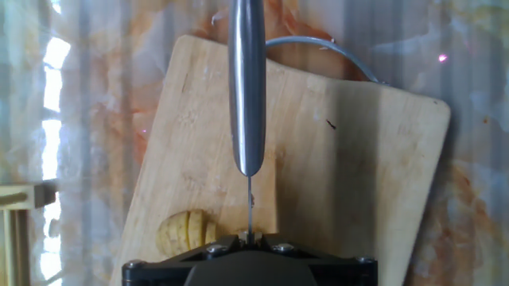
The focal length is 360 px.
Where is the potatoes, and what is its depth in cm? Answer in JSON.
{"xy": [189, 233], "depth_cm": 28.7}
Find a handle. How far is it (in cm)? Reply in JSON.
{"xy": [247, 87], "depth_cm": 15.3}
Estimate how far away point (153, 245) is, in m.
0.31
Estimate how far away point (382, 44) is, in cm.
30.8
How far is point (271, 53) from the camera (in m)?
0.32
